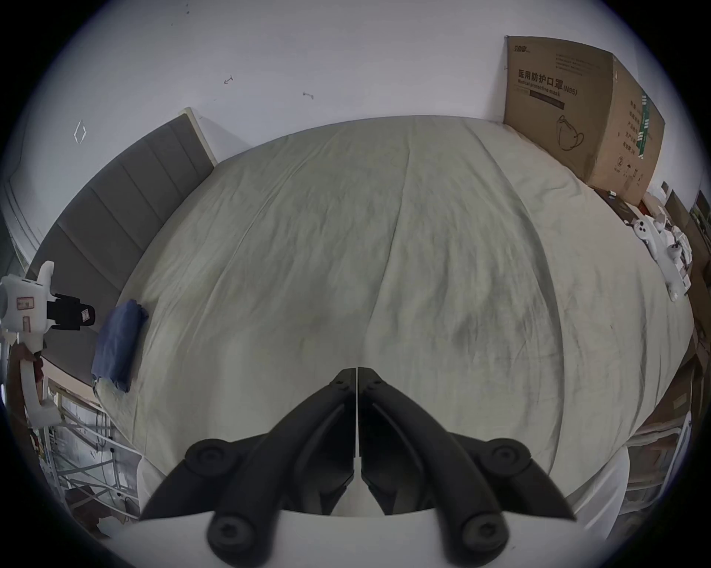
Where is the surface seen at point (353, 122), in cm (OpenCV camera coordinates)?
(-0.7, -67.6, 71.0)

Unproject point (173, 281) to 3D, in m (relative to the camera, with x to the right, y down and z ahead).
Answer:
(-0.371, -0.006, 0.325)

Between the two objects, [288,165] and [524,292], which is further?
[288,165]

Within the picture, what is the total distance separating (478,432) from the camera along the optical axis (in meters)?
0.14

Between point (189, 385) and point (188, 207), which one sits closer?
point (189, 385)

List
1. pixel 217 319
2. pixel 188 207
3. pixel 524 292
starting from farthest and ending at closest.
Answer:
pixel 188 207, pixel 217 319, pixel 524 292

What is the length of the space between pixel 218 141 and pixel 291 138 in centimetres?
46.0

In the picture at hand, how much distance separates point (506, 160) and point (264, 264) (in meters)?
0.60

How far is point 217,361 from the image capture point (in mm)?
216

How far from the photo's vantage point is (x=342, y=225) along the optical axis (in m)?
0.31

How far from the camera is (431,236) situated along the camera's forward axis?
27.0cm

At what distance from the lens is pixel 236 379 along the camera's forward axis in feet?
0.66

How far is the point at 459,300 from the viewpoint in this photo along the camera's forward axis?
21.3 centimetres

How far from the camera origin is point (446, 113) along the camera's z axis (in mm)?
694

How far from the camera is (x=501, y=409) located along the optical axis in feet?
0.46

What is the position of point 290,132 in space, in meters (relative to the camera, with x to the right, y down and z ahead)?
(-0.305, -0.714, 0.793)

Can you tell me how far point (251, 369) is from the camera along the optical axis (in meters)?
0.21

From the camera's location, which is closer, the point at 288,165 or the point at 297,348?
the point at 297,348

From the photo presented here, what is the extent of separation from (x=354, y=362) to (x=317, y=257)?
5.96 inches

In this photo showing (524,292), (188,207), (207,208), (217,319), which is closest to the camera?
(524,292)

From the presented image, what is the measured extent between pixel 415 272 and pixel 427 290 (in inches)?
1.08

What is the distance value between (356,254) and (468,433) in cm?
23.9

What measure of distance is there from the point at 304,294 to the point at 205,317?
163 mm
